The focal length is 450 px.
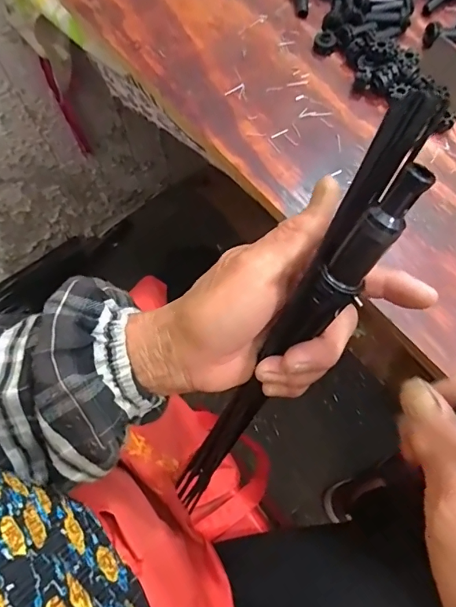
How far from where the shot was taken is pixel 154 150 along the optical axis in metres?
1.116

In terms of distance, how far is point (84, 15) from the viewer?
44.1cm

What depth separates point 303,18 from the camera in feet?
1.362

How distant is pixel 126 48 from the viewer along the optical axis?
41.2 centimetres

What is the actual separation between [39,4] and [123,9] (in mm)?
165

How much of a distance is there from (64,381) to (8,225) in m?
0.877

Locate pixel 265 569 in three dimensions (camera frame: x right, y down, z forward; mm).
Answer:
(41, 294, 498)

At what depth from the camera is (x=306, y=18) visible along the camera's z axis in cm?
41.5

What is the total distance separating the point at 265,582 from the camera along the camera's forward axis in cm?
49.6

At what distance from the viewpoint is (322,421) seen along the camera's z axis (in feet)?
3.531

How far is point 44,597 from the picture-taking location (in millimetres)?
205

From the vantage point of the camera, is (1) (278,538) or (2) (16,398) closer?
(2) (16,398)

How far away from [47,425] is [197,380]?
3.33 inches

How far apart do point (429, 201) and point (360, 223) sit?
0.608 ft

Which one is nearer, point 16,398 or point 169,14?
point 16,398

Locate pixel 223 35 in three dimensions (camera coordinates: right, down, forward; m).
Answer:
(-0.004, -0.243, 0.410)

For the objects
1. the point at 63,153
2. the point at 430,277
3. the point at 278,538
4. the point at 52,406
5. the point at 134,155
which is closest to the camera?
the point at 52,406

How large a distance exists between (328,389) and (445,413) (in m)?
0.913

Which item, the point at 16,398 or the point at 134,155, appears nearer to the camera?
the point at 16,398

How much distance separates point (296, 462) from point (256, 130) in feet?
2.899

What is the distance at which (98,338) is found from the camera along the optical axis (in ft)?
0.801

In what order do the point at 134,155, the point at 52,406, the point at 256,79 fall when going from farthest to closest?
1. the point at 134,155
2. the point at 256,79
3. the point at 52,406

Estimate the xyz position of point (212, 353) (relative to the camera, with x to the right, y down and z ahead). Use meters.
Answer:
(-0.008, 0.026, 0.235)
